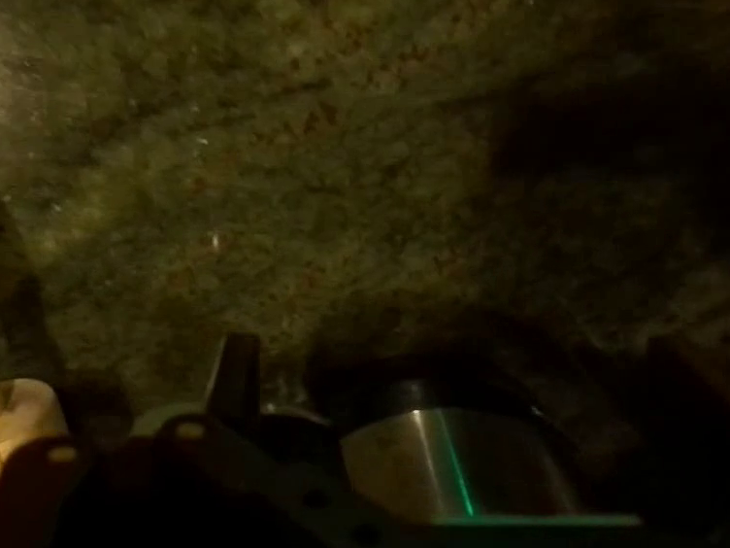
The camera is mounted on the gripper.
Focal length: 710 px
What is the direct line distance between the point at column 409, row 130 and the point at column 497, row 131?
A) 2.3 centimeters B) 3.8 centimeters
B
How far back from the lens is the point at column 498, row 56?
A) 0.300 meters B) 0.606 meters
A
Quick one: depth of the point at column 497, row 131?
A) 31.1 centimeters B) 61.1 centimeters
A
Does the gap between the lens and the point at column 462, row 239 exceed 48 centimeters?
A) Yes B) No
B
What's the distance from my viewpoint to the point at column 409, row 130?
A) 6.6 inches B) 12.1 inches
B
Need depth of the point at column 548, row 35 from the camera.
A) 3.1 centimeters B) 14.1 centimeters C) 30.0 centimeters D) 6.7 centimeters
C
